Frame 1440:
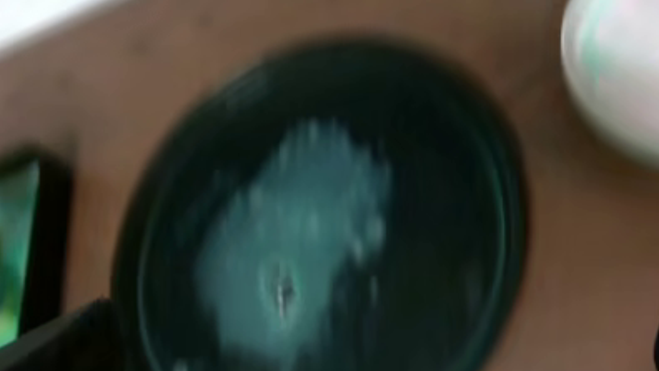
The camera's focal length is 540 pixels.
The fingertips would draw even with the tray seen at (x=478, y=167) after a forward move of 29.4 centimetres.
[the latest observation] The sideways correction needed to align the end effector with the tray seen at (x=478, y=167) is 7.1 centimetres to the right.
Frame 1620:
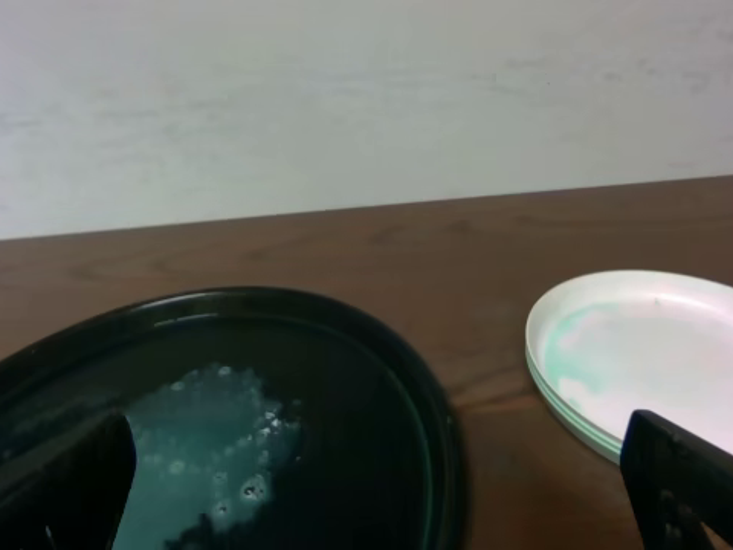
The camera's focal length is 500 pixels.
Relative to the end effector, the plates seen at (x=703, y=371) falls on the right.
